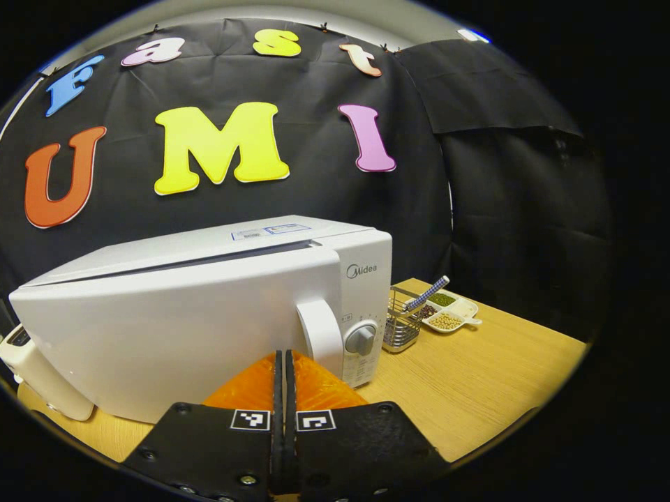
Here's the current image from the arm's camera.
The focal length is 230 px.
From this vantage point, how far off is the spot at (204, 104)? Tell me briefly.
0.394 m or so.
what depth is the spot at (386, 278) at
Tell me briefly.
0.198 m, roughly.
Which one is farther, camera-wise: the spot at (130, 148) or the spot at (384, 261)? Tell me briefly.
The spot at (130, 148), by depth.
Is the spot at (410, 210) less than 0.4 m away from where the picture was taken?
nope
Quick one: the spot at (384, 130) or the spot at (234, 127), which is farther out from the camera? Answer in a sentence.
The spot at (384, 130) lies farther out.
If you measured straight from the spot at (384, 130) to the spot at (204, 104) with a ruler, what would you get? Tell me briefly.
Roughly 0.586 m.
